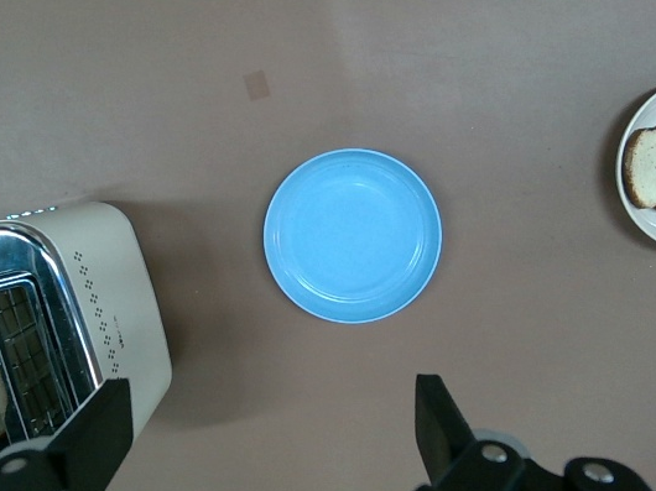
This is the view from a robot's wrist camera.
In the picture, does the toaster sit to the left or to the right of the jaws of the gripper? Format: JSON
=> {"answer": "left"}
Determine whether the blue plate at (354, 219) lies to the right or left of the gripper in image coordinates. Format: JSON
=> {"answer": "right"}
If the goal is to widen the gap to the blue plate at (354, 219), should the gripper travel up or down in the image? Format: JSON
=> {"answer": "down"}
